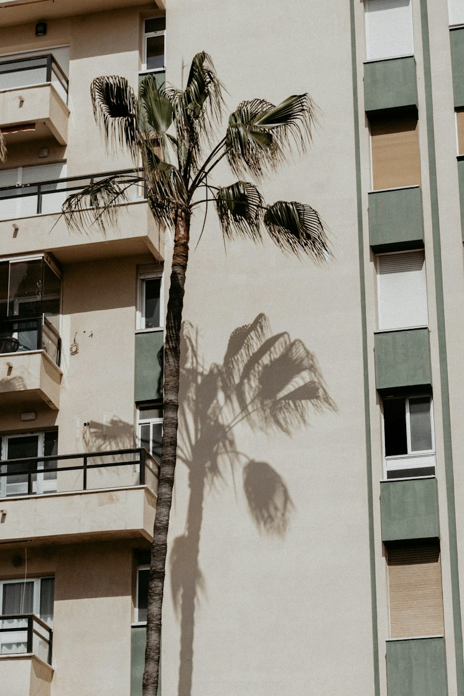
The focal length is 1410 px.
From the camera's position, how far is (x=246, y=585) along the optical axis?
26.5 m

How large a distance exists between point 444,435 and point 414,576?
8.99 feet

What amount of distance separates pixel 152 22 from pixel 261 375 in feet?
30.6

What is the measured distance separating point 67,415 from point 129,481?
2650mm

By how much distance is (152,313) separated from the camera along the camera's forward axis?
29377 millimetres

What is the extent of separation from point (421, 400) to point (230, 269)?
15.8 ft

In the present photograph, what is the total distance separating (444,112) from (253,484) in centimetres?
869

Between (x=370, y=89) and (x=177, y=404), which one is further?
(x=370, y=89)

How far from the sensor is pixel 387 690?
25060 mm

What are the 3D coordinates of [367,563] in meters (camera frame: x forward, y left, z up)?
(26.06, -2.50, -3.98)

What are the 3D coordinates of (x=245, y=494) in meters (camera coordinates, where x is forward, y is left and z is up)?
(27.16, -0.26, -2.82)

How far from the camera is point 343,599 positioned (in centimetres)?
2587

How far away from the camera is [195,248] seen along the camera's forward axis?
96.3 ft

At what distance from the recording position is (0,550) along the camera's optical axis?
27.6 meters

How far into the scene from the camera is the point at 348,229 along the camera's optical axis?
28.6 m

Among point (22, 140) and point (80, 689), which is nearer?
point (80, 689)

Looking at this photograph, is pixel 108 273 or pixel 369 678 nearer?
pixel 369 678

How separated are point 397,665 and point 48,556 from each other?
7.10 m

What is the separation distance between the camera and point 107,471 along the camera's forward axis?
88.4ft

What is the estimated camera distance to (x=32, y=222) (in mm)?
29310

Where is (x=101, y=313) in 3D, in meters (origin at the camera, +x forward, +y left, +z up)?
(29.32, 2.73, 0.73)
